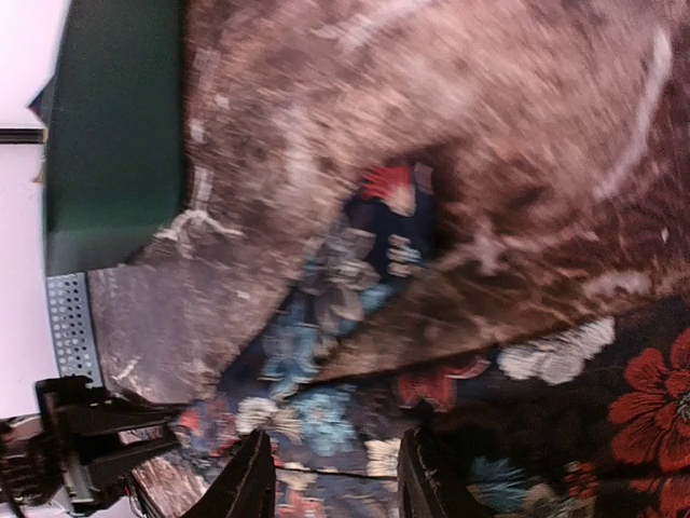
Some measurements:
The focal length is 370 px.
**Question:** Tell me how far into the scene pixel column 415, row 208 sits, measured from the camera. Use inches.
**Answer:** Depth: 3.7 inches.

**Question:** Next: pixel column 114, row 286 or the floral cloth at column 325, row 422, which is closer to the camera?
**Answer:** The floral cloth at column 325, row 422 is the nearer one.

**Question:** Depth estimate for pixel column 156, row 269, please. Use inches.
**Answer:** It's about 9.8 inches away.

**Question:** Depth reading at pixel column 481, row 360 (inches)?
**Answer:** Roughly 3.4 inches from the viewpoint.

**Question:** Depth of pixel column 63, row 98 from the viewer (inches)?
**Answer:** I'd estimate 5.5 inches.

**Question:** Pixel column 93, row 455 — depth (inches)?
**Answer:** Roughly 7.0 inches from the viewpoint.

